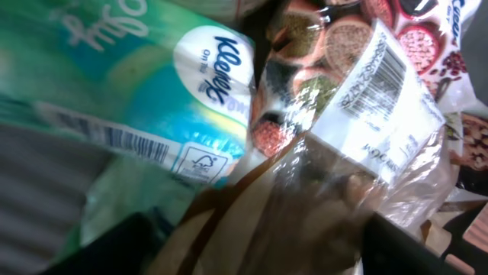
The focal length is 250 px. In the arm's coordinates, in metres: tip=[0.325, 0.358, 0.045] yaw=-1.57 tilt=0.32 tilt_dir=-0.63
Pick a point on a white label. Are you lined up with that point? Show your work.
White label: at (216, 88)
Going straight down, the gripper lands at: (242, 226)
Gap right in the image ≈ -0.011 m
Gap up in the image ≈ 0.052 m
Image right, in the arm's axes = (cos(yaw), sin(yaw)) = (cos(-1.57), sin(-1.57)) = (0.001, -1.000)
Image up, in the arm's axes = (-sin(yaw), cos(yaw)) = (1.000, 0.001)
Move = gap right × image right + gap up × image up = -0.011 × (0.001, -1.000) + 0.052 × (1.000, 0.001) = (0.052, 0.011) m
Target = tip + move = (0.325, 0.358) + (0.052, 0.011) = (0.377, 0.369) m
Distance to move = √(0.052² + 0.011²) = 0.053 m
Lined up (within 0.02 m)? 0.053 ≥ 0.02, so no
